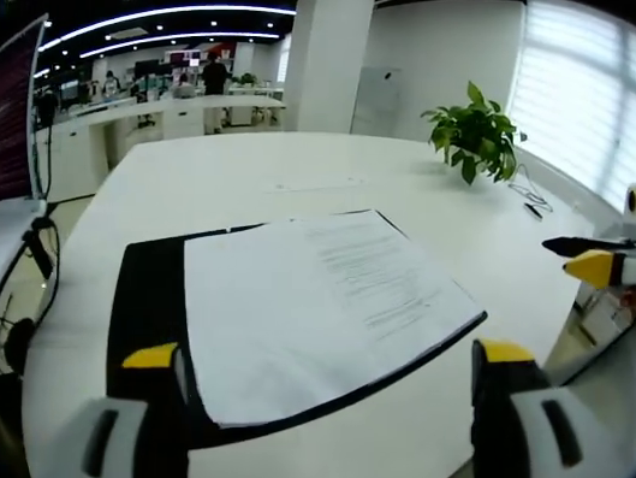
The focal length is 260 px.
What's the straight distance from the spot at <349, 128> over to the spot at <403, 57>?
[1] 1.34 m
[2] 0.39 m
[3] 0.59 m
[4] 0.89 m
1

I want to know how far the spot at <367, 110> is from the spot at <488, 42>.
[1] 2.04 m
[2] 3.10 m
1

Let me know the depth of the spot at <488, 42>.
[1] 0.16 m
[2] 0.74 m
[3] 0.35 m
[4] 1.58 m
4

